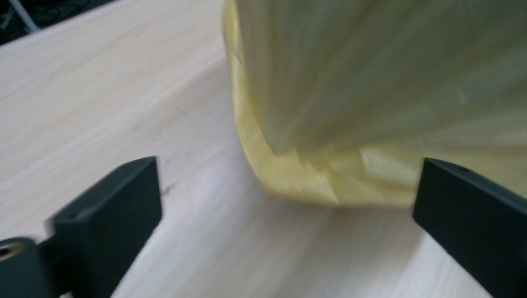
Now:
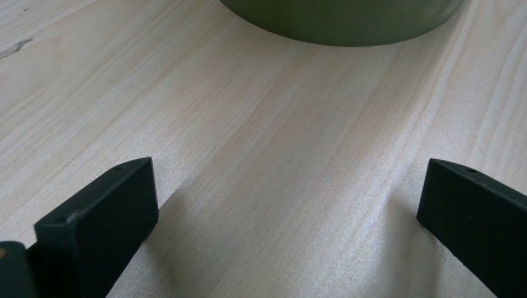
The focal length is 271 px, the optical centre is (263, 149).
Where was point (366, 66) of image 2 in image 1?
[374, 220]
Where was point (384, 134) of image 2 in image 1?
[384, 270]
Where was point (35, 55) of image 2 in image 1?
[176, 196]
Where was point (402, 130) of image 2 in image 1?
[394, 268]
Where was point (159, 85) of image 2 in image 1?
[251, 224]
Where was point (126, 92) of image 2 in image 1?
[232, 228]
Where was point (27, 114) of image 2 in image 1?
[177, 239]
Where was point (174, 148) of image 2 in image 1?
[263, 270]
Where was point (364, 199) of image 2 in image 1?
out of view
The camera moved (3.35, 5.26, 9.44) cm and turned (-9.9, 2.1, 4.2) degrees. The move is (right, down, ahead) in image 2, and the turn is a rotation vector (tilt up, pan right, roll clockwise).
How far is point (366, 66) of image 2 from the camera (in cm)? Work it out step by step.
Same point in image 1: (374, 220)
Lens distortion: small
With the camera's turn undone = (374, 220) rotated by (9.9, -2.1, -4.2) degrees = (363, 164)
Disparity in y = 164 - 66 = 98 px
Pixels from centre = 164 - 149 = 15 px
Depth = (focal length · move down - pixels from centre · move ahead) / disparity = (271 · 5.26 - 15 · 9.44) / 98 = (1425.46 - 141.6) / 98 = 1283.86 / 98 = 13.1 cm
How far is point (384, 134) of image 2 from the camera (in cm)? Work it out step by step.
Same point in image 1: (384, 270)
Lens distortion: small
With the camera's turn undone = (384, 270) rotated by (9.9, -2.1, -4.2) degrees = (372, 208)
Disparity in y = 208 - 134 = 74 px
Pixels from centre = 208 - 149 = 59 px
Depth = (focal length · move down - pixels from centre · move ahead) / disparity = (271 · 5.26 - 59 · 9.44) / 74 = (1425.46 - 556.96) / 74 = 868.5 / 74 = 11.7 cm
